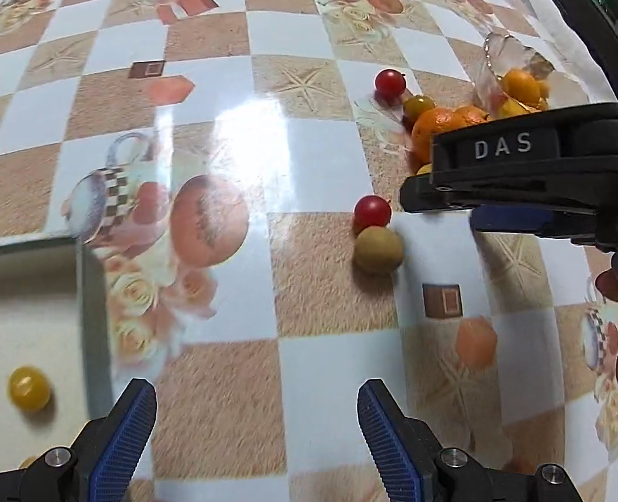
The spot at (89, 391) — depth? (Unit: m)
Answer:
About 0.118 m from the camera.
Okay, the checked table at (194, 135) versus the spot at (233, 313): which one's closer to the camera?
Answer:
The spot at (233, 313), I think.
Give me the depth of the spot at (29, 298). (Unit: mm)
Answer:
Close to 147 mm.
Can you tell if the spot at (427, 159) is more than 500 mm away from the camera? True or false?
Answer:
False
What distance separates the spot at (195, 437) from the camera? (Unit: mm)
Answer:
The camera is 146 mm from the spot at (195, 437).
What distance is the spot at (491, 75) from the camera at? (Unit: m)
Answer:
I'd say 0.220 m.
